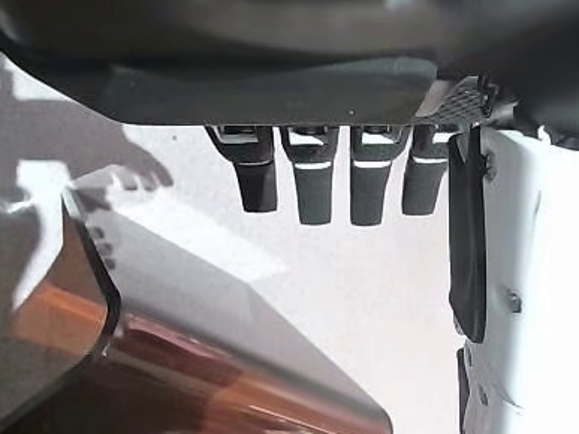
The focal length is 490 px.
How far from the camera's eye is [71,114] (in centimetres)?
54.3

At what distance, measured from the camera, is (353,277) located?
2.725ft

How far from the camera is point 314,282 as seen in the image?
777 millimetres

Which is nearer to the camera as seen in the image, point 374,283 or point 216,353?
point 216,353

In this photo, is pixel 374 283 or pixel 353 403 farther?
pixel 374 283

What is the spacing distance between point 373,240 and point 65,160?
498 millimetres

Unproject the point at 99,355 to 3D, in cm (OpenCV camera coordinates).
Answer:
(-10.6, 7.9, 28.3)

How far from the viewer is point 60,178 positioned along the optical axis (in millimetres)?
543

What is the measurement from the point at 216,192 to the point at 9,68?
247 millimetres

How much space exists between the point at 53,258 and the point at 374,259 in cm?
51.0

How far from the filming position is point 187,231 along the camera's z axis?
634 millimetres

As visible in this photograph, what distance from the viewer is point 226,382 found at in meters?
0.330

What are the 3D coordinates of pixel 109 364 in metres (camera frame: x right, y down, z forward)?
(-0.102, 0.085, 0.287)

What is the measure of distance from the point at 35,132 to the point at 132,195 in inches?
4.41

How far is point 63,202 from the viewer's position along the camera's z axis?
21.43 inches

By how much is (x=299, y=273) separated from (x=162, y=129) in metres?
0.294

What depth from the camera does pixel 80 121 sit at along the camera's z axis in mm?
549

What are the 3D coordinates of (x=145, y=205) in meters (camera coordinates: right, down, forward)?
(-0.167, -0.011, 0.600)

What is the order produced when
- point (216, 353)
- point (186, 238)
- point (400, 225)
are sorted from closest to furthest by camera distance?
1. point (216, 353)
2. point (186, 238)
3. point (400, 225)

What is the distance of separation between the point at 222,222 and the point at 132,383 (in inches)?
14.89

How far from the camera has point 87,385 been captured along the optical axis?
0.950 feet

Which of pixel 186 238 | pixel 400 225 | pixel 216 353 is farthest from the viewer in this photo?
pixel 400 225
